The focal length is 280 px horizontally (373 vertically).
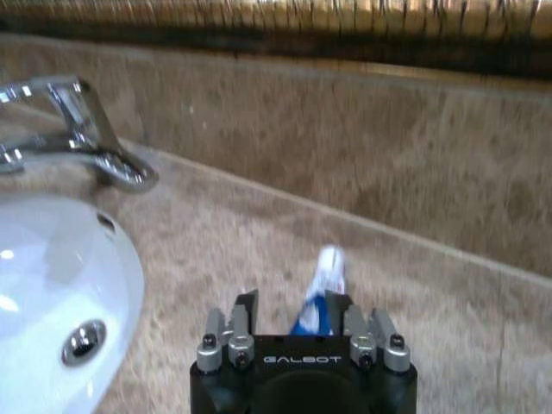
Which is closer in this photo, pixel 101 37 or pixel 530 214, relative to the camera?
pixel 530 214

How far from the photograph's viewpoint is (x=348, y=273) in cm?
28.1

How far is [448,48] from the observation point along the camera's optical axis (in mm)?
220

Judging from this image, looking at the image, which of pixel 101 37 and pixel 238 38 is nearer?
pixel 238 38

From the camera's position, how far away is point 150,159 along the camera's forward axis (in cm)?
46.2

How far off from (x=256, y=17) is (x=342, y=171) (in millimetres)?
149

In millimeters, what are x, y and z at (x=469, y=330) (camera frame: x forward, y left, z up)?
(233, -159, -74)

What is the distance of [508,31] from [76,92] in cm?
45.5

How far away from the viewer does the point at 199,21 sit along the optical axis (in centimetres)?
31.4

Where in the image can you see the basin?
(65,267)

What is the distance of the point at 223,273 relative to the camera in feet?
0.96

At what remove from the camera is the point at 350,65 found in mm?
267

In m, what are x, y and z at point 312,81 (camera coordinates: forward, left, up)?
(0.291, -0.035, 0.102)

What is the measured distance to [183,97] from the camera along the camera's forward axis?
0.39 m

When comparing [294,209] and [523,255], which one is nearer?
[523,255]

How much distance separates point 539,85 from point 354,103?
0.450 ft

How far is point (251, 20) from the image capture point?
0.28 m

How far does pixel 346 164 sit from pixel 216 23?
0.18m
